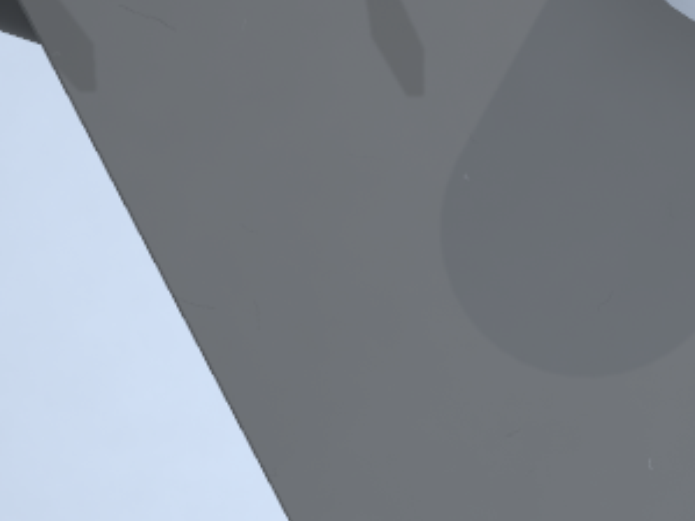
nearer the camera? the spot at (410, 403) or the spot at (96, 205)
the spot at (410, 403)
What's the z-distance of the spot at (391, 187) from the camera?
about 0.29 m
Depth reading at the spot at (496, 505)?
about 0.29 m
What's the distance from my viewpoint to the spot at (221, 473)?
about 1.08 m
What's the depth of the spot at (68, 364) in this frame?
about 1.10 m
